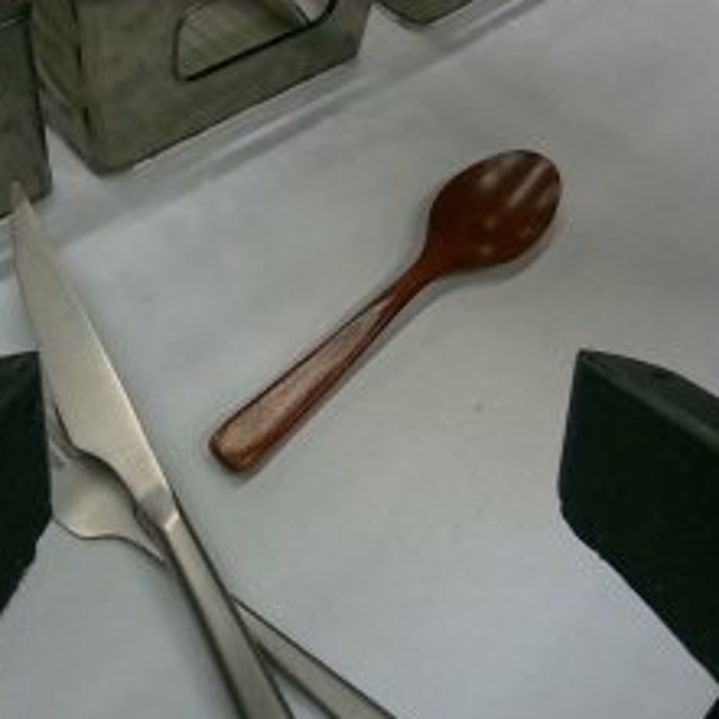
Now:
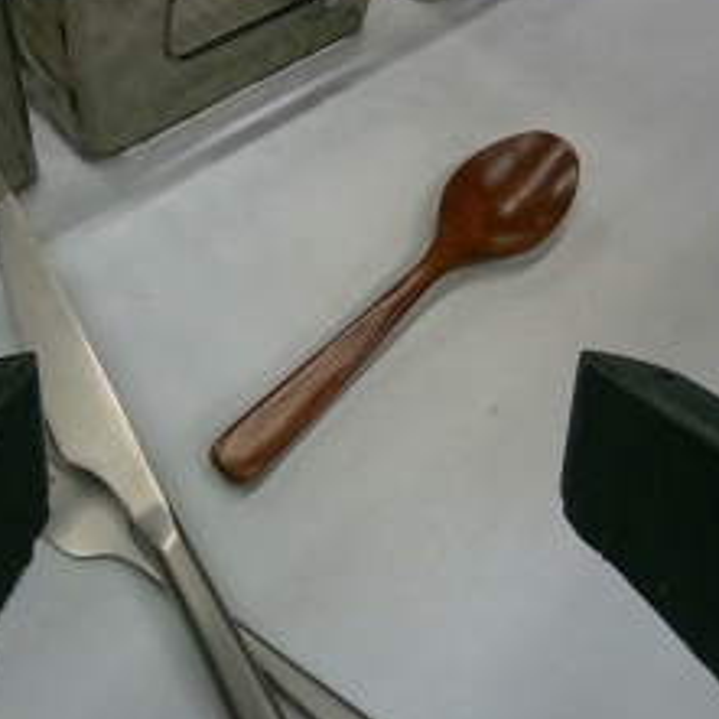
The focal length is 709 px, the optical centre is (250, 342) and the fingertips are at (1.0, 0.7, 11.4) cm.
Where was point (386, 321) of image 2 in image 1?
[377, 324]
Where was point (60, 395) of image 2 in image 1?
[69, 386]
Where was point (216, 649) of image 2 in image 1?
[215, 625]
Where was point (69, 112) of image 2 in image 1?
[82, 129]
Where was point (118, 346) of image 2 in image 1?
[126, 343]
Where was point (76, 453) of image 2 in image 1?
[84, 441]
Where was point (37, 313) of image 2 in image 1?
[50, 313]
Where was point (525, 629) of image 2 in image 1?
[508, 611]
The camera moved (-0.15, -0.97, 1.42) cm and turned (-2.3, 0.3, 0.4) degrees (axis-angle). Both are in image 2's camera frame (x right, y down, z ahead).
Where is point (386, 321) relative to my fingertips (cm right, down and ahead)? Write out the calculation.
In image 1: (377, 324)
Lens distortion: small
Without the rotation = (377, 324) rotated by (2.3, -0.3, -0.4) degrees = (373, 295)
Shift in y = 295 − 321 = -26 px
Pixels from centre = 295 − 342 = -47 px
Depth = (focal length × move down − pixels from centre × move ahead) ÷ shift = (709 × (-0.97) − (-47) × 1.42) ÷ (-26) = (-687.73 − (-66.74)) ÷ (-26) = -620.99 ÷ (-26) = 23.9 cm
Right of the camera = (x − centre x) × depth ÷ focal length = (386 − 250) × 23.9 ÷ 709 = 4.6 cm
Down from the camera = (y − centre y) × depth ÷ focal length = (321 − 342) × 23.9 ÷ 709 = -0.7 cm
From the fingertips = (right, down, depth) − fingertips = (4.6, -0.7, 23.9) − (1.0, 0.7, 11.4) = (3.6, -1.4, 12.5) cm
Between the fingers? no
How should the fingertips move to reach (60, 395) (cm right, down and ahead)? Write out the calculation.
In image 1: (69, 386)
Lens distortion: small
Without the rotation = (69, 386) rotated by (2.3, -0.3, -0.4) degrees = (66, 359)
Shift in y = 359 − 395 = -36 px
Pixels from centre = 359 − 342 = 17 px
Depth = (focal length × move down − pixels from centre × move ahead) ÷ shift = (709 × (-0.97) − 17 × 1.42) ÷ (-36) = (-687.73 − 24.14) ÷ (-36) = -711.87 ÷ (-36) = 19.8 cm
Right of the camera = (x − centre x) × depth ÷ focal length = (60 − 250) × 19.8 ÷ 709 = -5.3 cm
Down from the camera = (y − centre y) × depth ÷ focal length = (395 − 342) × 19.8 ÷ 709 = 1.5 cm
From the fingertips = (right, down, depth) − fingertips = (-5.3, 1.5, 19.8) − (1.0, 0.7, 11.4) = (-6.3, 0.8, 8.4) cm
Between the fingers? no
